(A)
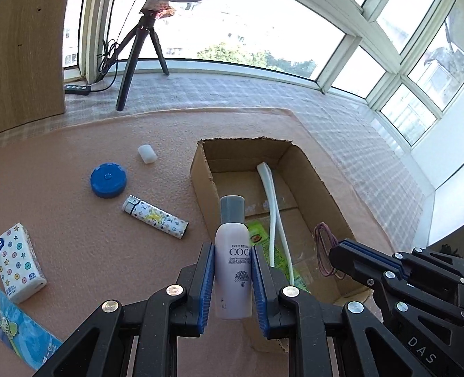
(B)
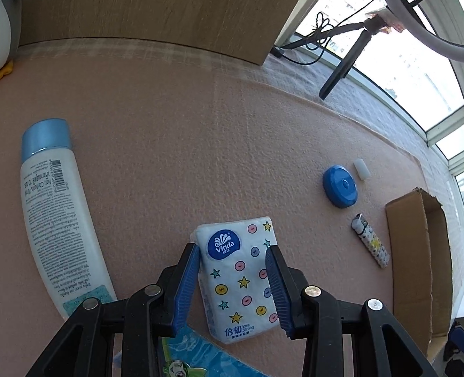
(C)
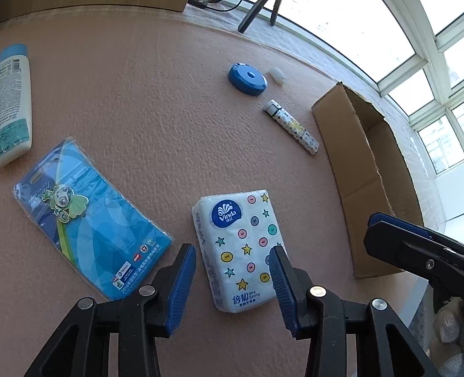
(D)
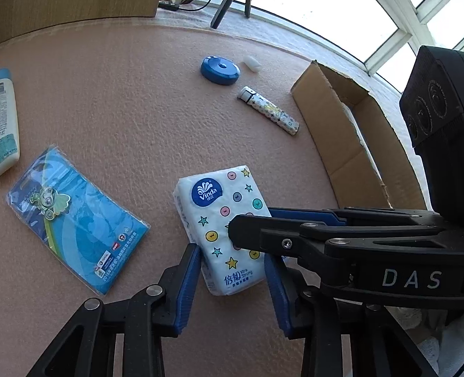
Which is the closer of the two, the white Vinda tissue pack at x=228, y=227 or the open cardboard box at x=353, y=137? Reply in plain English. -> Between the white Vinda tissue pack at x=228, y=227 and the open cardboard box at x=353, y=137, the one more in the foreground is the white Vinda tissue pack.
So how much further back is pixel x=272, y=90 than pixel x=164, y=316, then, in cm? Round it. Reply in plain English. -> Relative to the camera, pixel x=272, y=90 is deeper than pixel x=164, y=316 by 21 cm.
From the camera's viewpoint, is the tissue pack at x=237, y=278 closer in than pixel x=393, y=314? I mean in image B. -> yes
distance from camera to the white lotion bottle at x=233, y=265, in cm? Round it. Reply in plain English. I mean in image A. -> Measured from the camera, the white lotion bottle at x=233, y=265 is 11 cm away.
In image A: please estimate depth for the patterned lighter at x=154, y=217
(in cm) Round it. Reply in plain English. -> The scene depth at the patterned lighter at x=154, y=217 is 24 cm.
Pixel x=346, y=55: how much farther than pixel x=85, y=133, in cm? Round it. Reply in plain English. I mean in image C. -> The depth of pixel x=346, y=55 exceeds that of pixel x=85, y=133 by 49 cm.
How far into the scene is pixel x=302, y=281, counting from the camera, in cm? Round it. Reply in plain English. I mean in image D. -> The distance between the lens and pixel x=302, y=281 is 8 cm.
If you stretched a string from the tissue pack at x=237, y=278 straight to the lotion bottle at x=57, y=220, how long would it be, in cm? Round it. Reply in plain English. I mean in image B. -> In the real scene, the tissue pack at x=237, y=278 and the lotion bottle at x=57, y=220 are separated by 11 cm, point to point.
